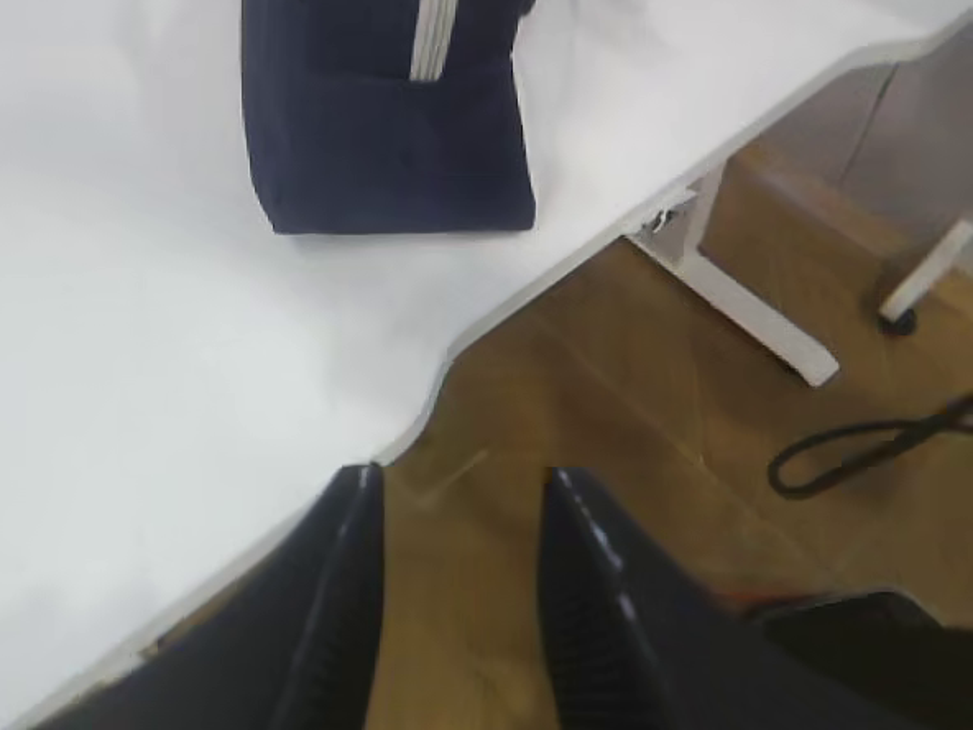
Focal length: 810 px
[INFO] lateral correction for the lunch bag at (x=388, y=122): left
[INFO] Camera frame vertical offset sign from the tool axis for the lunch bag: up
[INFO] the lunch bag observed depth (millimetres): 390
